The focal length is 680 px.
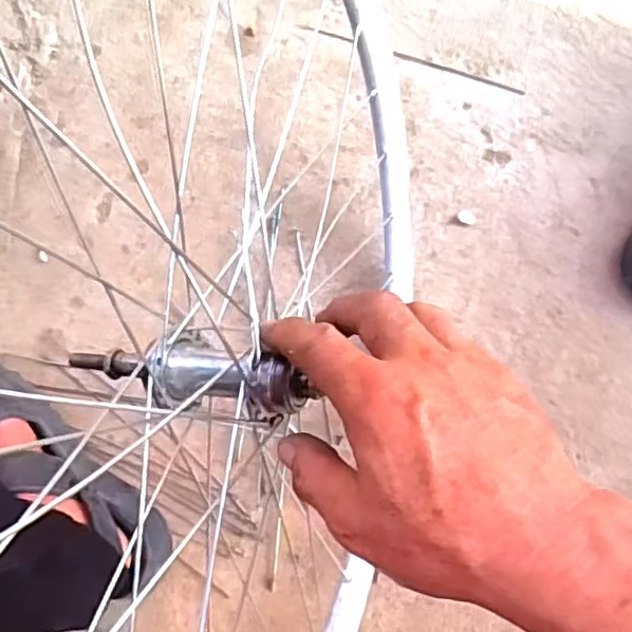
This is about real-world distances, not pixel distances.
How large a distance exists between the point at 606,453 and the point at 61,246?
1.828ft

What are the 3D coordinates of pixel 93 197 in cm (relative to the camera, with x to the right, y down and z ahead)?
(-22.4, -12.0, 68.1)

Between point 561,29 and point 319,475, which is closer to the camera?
point 319,475

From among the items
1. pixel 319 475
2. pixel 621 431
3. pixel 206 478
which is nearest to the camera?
pixel 319 475

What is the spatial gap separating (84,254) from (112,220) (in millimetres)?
45

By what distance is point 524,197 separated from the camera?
2.022ft

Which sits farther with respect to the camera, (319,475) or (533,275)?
(533,275)

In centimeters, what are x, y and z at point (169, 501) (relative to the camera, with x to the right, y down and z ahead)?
(-14.0, 17.7, 64.6)

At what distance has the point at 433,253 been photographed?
2.053 feet

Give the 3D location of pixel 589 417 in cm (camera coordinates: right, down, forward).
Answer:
(24.0, 9.0, 59.5)

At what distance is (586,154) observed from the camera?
614mm

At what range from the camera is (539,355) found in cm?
60.9

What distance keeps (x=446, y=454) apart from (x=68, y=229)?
1.831 feet

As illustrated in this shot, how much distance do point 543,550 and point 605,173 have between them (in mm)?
478

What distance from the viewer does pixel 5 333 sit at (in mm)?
697

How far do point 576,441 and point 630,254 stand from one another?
0.552 ft

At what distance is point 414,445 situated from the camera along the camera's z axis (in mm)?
244

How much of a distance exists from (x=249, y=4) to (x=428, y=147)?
0.226 meters

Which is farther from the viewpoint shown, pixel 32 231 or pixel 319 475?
pixel 32 231

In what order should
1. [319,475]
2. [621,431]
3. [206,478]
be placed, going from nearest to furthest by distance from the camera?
[319,475] → [621,431] → [206,478]

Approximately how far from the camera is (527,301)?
612 millimetres

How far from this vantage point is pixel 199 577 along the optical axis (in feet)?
2.144

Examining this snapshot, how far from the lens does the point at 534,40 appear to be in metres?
0.632
